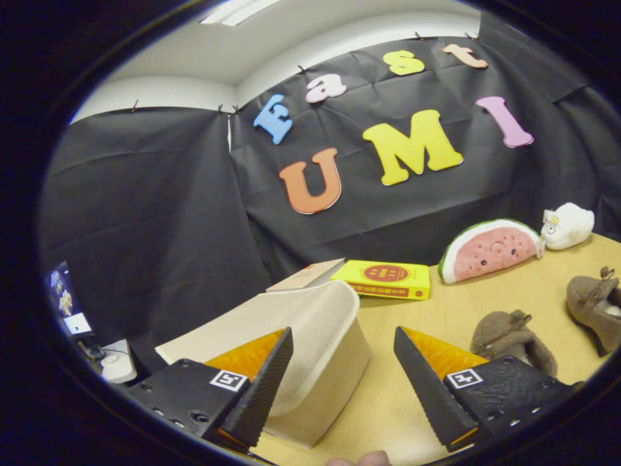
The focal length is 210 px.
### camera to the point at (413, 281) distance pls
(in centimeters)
roughly 44.7 cm

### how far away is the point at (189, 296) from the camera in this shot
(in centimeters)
roughly 87.4 cm

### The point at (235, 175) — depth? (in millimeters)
roughly 1225 mm

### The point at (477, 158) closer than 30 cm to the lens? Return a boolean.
false

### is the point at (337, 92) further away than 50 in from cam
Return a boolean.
false

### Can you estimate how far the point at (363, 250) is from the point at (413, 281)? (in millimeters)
roughly 433 mm

